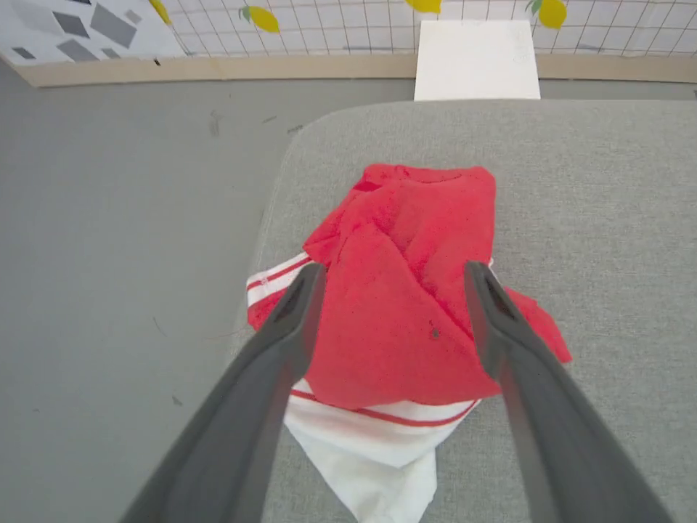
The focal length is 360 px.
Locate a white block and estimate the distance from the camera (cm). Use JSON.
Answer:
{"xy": [476, 59], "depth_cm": 61.5}

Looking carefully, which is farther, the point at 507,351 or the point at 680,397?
the point at 680,397

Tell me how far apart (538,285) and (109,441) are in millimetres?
746

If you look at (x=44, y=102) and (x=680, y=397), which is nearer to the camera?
(x=680, y=397)

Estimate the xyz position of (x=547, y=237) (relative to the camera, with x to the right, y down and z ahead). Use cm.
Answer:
(14.1, -1.7, 23.6)

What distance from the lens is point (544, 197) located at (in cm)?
25.0

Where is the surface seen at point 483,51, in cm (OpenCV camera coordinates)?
(25.3, -39.3, 62.2)

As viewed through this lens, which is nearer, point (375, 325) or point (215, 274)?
point (375, 325)

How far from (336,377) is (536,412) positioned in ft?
0.443

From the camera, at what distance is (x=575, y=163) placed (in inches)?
10.19

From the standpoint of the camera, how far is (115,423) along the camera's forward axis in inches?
25.81

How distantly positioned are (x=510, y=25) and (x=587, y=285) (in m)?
0.660

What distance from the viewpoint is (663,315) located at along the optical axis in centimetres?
19.9

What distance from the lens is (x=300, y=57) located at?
32.20 inches

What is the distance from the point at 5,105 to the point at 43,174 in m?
0.414

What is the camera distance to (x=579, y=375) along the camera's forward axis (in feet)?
0.651

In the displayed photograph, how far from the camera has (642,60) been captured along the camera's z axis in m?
0.662

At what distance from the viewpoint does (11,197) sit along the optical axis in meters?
0.942
